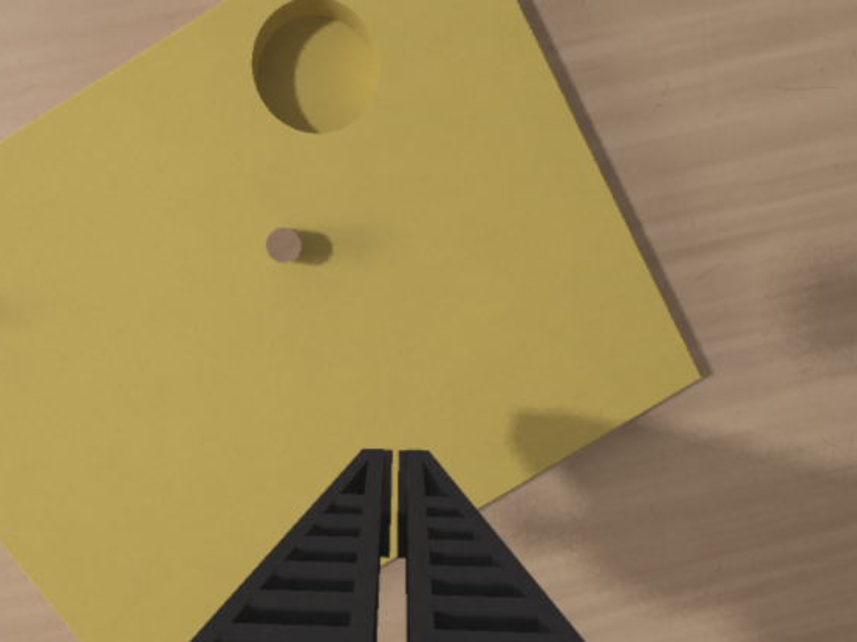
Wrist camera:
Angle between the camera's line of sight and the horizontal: 79°
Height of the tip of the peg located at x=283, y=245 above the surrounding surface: 0.4 inches
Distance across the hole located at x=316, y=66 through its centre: 1.3 inches
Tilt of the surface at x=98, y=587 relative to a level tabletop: 0°
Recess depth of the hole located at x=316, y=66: 0.6 inches
